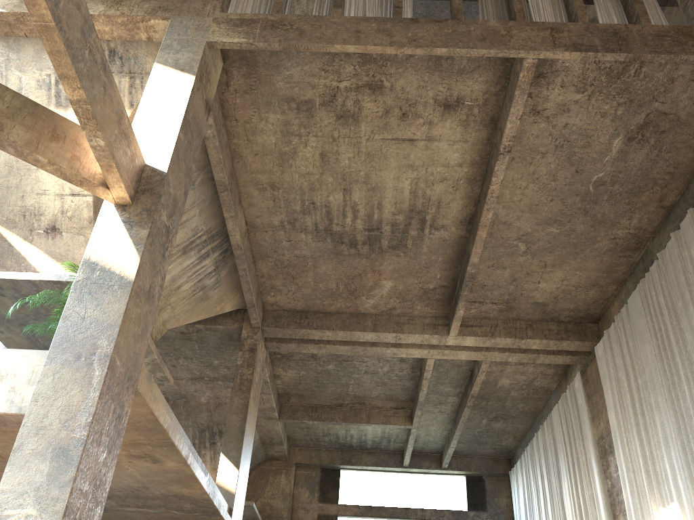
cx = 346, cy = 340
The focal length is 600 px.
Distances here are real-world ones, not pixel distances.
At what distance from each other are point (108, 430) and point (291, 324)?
906 centimetres

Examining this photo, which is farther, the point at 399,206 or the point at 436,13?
the point at 436,13

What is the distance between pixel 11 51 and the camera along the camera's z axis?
8.91 m

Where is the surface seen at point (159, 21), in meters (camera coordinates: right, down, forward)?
(-2.69, -4.59, 8.56)

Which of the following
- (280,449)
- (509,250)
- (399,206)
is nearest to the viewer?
(399,206)

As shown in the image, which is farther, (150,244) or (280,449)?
(280,449)

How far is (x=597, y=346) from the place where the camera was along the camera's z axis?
45.8 ft

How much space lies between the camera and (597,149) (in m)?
10.1

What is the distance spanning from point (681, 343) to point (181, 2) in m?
9.67

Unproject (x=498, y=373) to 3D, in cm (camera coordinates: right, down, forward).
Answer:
(427, 93, 1680)

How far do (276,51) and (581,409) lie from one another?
35.7ft

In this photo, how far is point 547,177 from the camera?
1064cm

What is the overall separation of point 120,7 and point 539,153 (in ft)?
22.8

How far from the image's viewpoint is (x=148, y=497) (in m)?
9.71

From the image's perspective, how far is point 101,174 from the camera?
21.0ft

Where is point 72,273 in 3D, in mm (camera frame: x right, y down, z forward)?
(-4221, -1026, 9171)

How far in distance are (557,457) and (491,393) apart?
2.61 metres

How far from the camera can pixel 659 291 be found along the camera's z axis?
11.1 meters

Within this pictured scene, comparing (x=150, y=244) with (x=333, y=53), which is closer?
(x=150, y=244)

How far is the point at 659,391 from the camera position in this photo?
11.0 metres

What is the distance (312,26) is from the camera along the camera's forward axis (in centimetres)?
834

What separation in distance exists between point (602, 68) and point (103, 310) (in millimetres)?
7808

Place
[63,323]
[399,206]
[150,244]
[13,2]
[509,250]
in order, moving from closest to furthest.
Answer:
[63,323], [150,244], [13,2], [399,206], [509,250]
